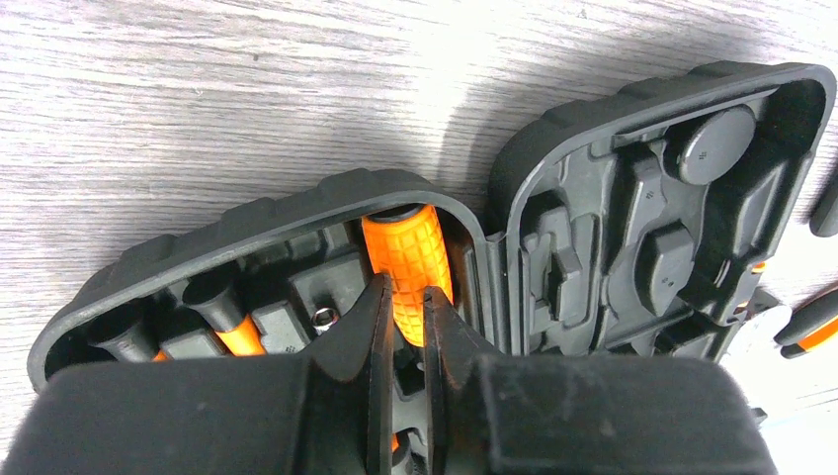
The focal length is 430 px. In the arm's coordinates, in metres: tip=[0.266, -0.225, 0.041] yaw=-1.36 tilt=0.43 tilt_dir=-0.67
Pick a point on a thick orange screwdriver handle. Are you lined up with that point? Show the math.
Thick orange screwdriver handle: pixel (402, 232)
Spot straight below the gripper: (385, 242)
Offset right in the image ≈ -0.002 m
Offset up in the image ≈ 0.027 m
Image right, in the arm's axes = (cos(yaw), sin(yaw)) = (cos(-1.36), sin(-1.36)) = (0.209, -0.978)
Image up, in the arm's axes = (-sin(yaw), cos(yaw)) = (0.978, 0.209)
Move = offset right × image right + offset up × image up = -0.002 × (0.209, -0.978) + 0.027 × (0.978, 0.209) = (0.026, 0.008) m
Goal = tip + move = (0.266, -0.225) + (0.026, 0.008) = (0.292, -0.217) m
Distance to move = √(0.026² + 0.008²) = 0.027 m
Lined up (within 0.02 m)? 0.027 ≥ 0.02, so no
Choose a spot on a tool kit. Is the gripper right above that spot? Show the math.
Tool kit: pixel (615, 252)
Spot straight below the gripper: (385, 242)
Offset right in the image ≈ 0.106 m
Offset up in the image ≈ -0.019 m
Image right, in the arm's axes = (cos(yaw), sin(yaw)) = (cos(-1.36), sin(-1.36)) = (0.209, -0.978)
Image up, in the arm's axes = (-sin(yaw), cos(yaw)) = (0.978, 0.209)
Move = offset right × image right + offset up × image up = 0.106 × (0.209, -0.978) + (-0.019) × (0.978, 0.209) = (0.004, -0.108) m
Goal = tip + move = (0.266, -0.225) + (0.004, -0.108) = (0.270, -0.333) m
Distance to move = √(0.004² + (-0.108)²) = 0.108 m
Lined up (within 0.02 m)? 0.108 ≥ 0.02, so no
